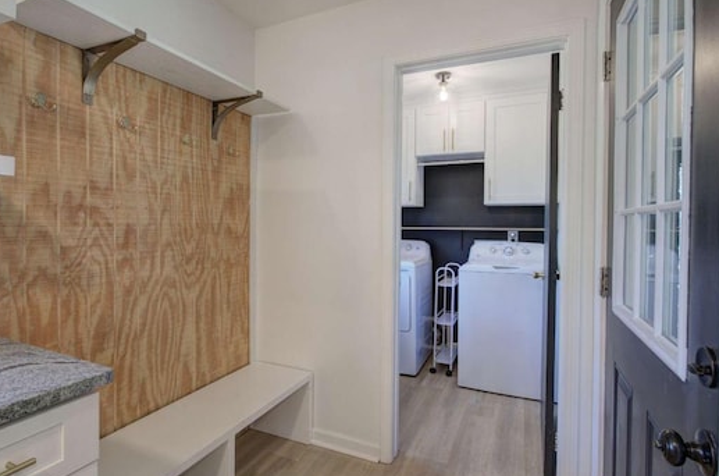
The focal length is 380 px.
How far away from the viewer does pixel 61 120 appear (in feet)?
4.22

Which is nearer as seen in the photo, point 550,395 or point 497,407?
point 550,395

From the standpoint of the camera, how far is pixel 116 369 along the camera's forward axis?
4.83 ft

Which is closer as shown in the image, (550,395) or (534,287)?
(550,395)

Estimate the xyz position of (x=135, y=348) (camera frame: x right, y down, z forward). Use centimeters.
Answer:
(-94, 46, 156)

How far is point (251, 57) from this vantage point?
2180 mm

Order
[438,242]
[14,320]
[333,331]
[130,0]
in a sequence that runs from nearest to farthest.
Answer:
[14,320] < [130,0] < [333,331] < [438,242]

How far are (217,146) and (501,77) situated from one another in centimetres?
213

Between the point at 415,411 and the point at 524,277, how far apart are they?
46.8 inches

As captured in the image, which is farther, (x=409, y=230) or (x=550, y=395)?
(x=409, y=230)

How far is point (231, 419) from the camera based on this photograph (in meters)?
1.59

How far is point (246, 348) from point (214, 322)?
0.34 metres

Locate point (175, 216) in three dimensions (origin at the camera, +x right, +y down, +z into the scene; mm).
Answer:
(-848, -100, 1716)

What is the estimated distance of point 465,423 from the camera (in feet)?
7.76

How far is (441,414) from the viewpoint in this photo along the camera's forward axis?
8.10ft

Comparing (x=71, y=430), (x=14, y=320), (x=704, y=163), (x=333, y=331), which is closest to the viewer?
(x=704, y=163)

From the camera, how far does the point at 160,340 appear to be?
1.66 m

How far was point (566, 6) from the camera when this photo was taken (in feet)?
5.18

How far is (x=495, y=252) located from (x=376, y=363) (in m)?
1.77

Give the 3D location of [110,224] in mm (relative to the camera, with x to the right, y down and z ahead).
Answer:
(-976, -52, 1451)

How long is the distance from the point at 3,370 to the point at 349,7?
2030 millimetres

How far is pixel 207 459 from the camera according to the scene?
1565 millimetres

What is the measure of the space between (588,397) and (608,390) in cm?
26
